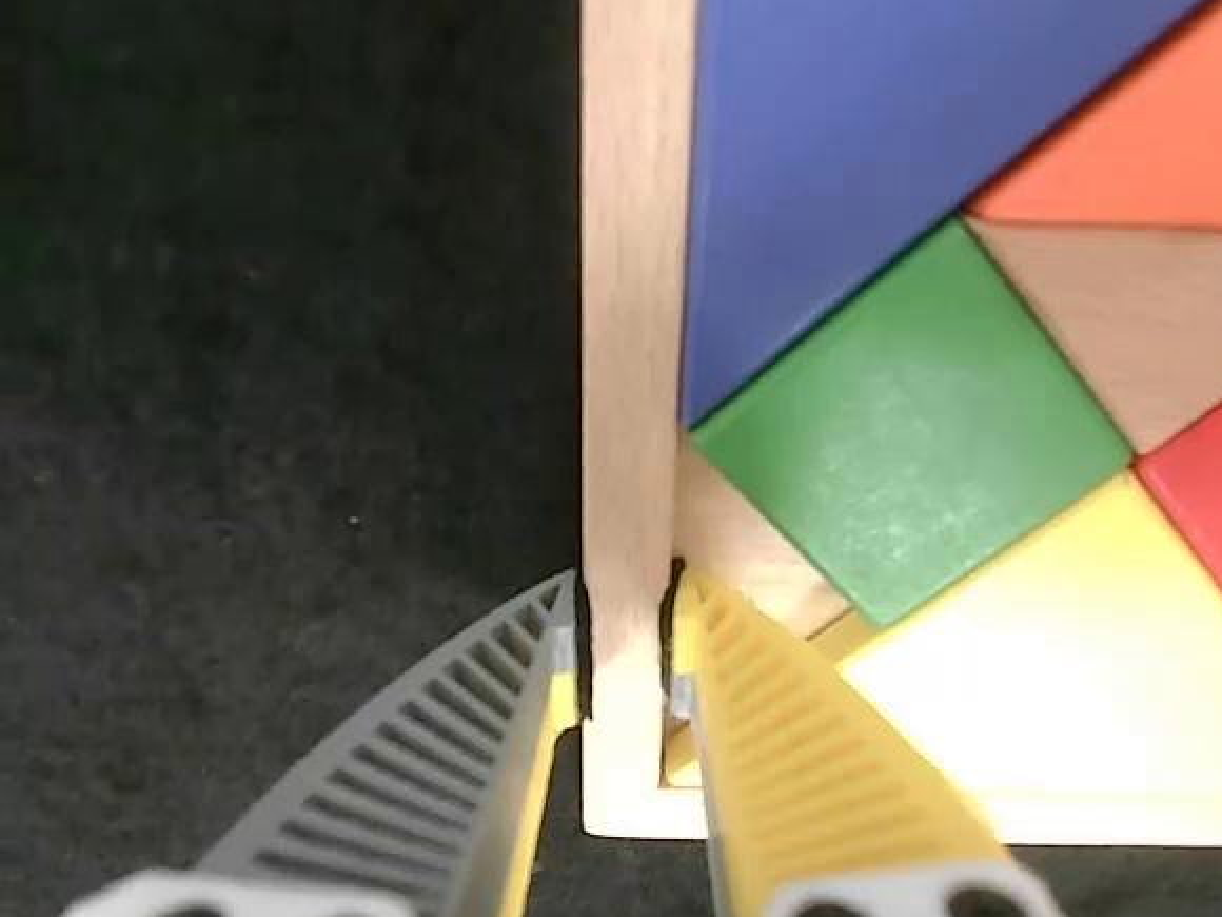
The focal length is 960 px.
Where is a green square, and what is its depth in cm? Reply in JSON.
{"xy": [907, 435], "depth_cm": 10.2}
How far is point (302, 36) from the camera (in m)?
0.087
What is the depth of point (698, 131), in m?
0.089
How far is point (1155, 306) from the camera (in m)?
0.098
